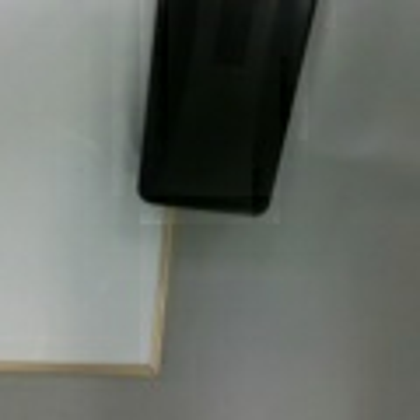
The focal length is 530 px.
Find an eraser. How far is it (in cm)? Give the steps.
Pixel: (222, 106)
Edges: (148, 93), (287, 108)
Apparent span = √((287 − 148)² + (108 − 93)²) = 140 px
True span ≈ 4.7 cm
Depth = focal length × true span / apparent span = 530 × 4.7 / 140 = 17.8 cm
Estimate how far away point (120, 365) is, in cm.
25.8
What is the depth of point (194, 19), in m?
0.166
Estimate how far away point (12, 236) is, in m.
0.225
